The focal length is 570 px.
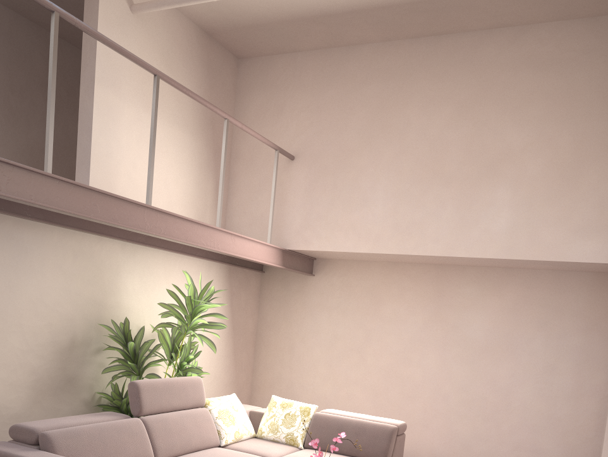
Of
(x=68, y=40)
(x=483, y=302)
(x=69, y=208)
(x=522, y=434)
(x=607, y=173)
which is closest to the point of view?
(x=69, y=208)

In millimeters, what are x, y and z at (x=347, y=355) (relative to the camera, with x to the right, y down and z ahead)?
(495, 1429, 6498)

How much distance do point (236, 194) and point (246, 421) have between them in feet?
9.09

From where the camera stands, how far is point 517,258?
5196 mm

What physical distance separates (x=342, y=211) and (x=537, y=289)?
2.12 meters

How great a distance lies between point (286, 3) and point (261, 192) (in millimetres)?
1776

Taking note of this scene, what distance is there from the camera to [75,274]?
4.76 m

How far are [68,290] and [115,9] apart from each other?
2.38m

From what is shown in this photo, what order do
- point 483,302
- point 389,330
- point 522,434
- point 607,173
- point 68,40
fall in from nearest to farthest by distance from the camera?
point 607,173 → point 522,434 → point 483,302 → point 389,330 → point 68,40

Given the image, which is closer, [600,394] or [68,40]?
[600,394]

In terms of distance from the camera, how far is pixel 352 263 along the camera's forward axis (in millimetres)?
6680

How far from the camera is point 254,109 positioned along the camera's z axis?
6.81 metres

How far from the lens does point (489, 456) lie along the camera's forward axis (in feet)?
18.2

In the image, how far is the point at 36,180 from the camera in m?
3.70

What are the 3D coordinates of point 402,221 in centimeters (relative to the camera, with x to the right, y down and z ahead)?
(96, -6, 578)

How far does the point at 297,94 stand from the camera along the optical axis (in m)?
6.58

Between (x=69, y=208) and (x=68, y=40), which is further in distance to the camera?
(x=68, y=40)

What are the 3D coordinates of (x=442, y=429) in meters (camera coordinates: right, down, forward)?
(1.49, 2.11, 5.83)

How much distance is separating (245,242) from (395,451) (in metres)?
2.43

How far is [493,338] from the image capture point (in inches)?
228

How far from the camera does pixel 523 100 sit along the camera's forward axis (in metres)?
5.47

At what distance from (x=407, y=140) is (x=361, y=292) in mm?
1704

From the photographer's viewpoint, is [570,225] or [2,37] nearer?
[570,225]
